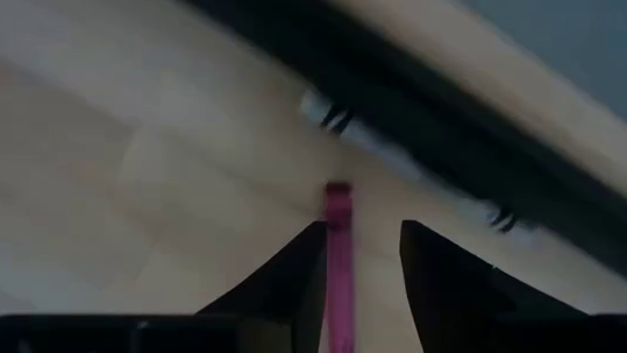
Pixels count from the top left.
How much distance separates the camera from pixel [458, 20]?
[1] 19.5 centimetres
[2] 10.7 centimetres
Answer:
2
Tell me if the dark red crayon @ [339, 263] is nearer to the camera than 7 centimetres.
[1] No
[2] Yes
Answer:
1
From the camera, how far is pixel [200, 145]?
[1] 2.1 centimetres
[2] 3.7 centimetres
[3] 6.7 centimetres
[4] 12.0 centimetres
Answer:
4
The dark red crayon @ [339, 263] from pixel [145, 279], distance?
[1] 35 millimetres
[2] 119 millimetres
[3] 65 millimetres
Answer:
3
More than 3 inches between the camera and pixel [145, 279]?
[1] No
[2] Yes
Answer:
2
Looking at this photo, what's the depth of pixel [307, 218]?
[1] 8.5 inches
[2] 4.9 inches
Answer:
2
